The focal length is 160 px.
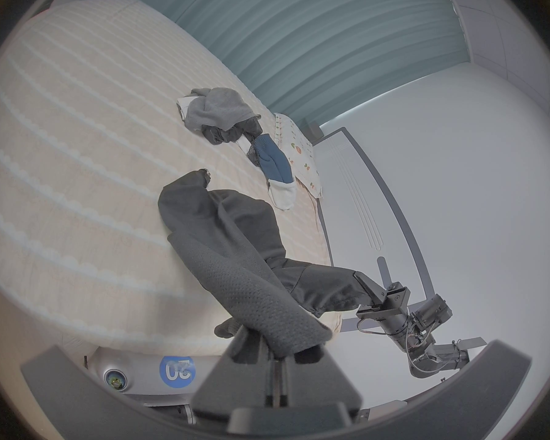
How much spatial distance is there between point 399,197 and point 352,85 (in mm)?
1271

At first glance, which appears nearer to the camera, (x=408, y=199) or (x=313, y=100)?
(x=408, y=199)

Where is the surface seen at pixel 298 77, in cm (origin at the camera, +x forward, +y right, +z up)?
(112.5, 21.4, 129.2)

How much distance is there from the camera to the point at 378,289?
0.747ft

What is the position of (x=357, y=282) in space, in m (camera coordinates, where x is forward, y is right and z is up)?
(0.243, 0.141, -0.107)

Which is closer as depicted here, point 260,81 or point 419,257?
point 419,257

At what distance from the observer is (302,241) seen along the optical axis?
666 mm

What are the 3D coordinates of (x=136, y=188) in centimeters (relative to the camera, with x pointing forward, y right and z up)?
(21.7, -23.8, 5.4)

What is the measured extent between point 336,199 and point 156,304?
1.000 meters

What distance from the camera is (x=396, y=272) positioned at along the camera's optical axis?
57.5 cm

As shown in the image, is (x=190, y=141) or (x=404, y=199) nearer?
(x=190, y=141)

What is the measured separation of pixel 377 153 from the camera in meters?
0.934

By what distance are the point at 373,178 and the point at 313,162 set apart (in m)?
0.424

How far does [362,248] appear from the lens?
73.3 centimetres

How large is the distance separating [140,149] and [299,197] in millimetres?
734

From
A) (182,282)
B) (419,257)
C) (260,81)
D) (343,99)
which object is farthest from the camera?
(343,99)

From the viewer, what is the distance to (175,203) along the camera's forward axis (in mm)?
247

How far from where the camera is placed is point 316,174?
0.973 m

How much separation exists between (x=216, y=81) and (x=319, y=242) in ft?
3.212

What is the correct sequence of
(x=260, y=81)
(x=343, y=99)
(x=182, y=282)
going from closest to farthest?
(x=182, y=282)
(x=260, y=81)
(x=343, y=99)

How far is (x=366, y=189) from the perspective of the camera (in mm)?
866

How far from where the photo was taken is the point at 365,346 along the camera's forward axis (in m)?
0.501

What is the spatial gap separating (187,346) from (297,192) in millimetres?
822
